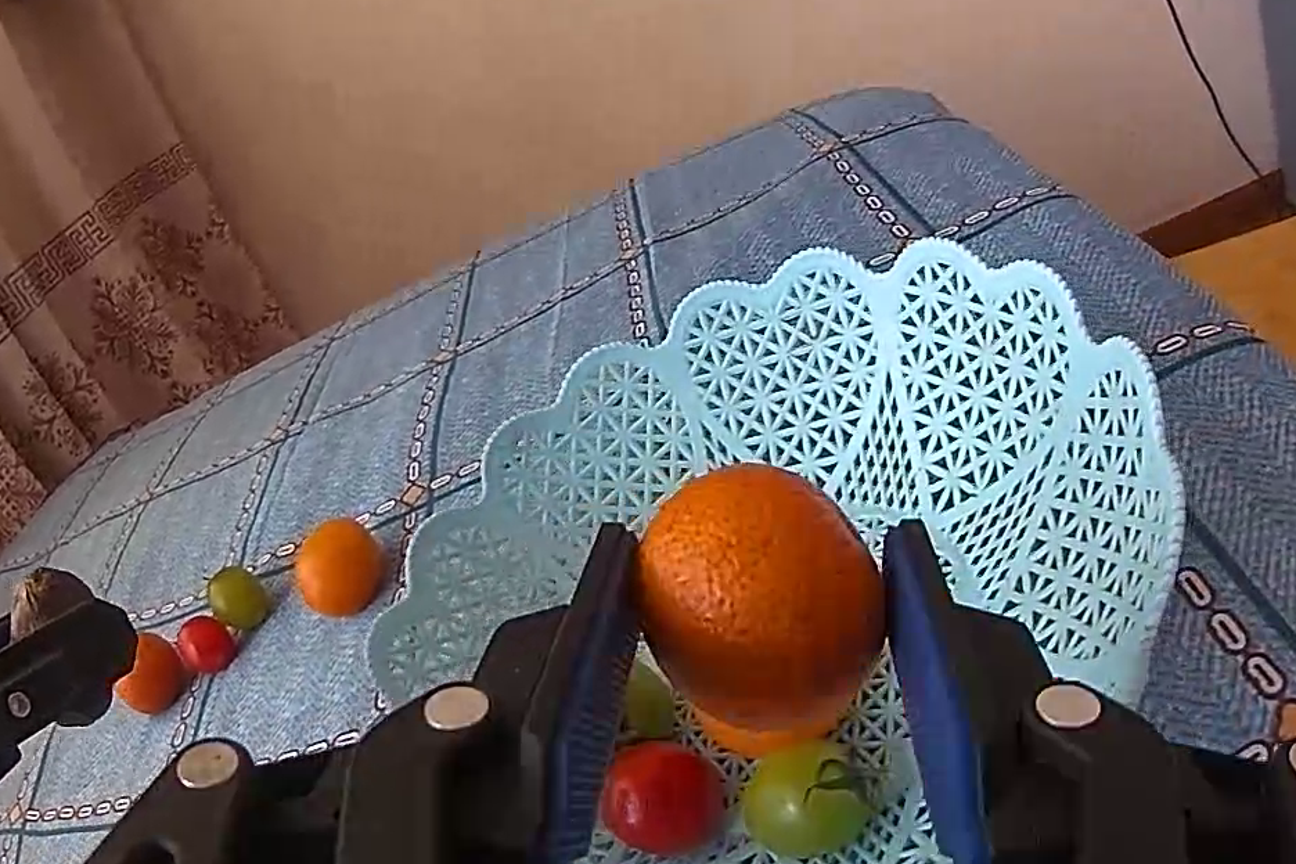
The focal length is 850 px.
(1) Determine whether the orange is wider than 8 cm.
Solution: Nope
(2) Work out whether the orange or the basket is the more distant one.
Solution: The basket
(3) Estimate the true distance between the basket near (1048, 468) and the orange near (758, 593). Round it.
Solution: About 12 cm
